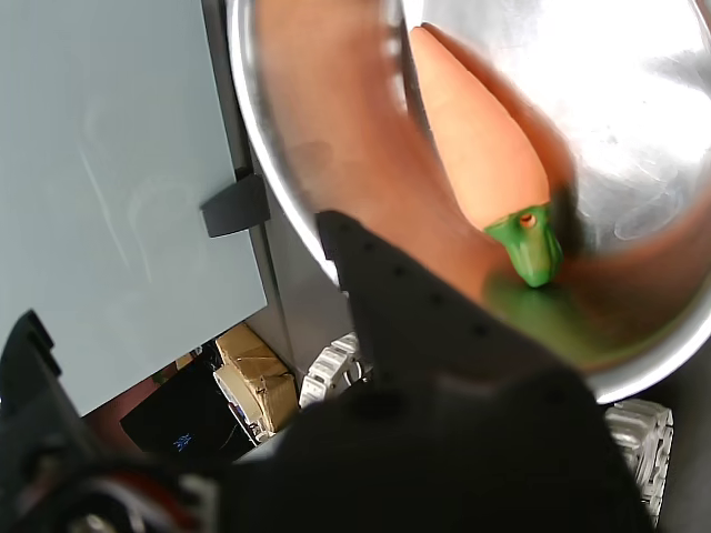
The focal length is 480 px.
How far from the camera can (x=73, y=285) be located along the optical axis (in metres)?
0.409

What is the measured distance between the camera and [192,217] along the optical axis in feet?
1.550

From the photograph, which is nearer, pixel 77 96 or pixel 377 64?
pixel 377 64

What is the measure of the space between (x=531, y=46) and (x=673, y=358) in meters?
0.152

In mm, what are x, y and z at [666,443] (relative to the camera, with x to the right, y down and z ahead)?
(195, 106, 216)

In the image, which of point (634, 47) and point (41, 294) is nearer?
point (634, 47)

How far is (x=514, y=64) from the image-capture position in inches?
7.77

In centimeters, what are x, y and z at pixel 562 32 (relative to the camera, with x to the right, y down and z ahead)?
(9.7, -10.5, 17.1)

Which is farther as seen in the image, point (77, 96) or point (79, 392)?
point (79, 392)

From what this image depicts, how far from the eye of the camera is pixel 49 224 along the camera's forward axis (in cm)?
36.6

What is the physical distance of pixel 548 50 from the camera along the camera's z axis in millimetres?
181

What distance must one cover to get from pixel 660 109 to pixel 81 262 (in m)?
0.466

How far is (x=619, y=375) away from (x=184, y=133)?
0.415m

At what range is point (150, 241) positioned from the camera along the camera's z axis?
1.480 feet

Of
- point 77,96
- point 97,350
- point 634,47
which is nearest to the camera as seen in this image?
point 634,47

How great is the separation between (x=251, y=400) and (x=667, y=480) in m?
0.612

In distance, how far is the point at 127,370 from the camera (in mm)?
496

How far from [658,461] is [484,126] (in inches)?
8.98

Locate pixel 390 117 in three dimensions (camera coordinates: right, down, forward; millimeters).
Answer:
(25, -81, 245)

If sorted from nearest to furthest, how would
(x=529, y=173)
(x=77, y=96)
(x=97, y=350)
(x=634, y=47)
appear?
(x=634, y=47), (x=529, y=173), (x=77, y=96), (x=97, y=350)

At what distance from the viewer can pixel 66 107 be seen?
330mm

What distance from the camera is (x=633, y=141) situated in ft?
0.558

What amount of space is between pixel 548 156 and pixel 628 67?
6.5cm
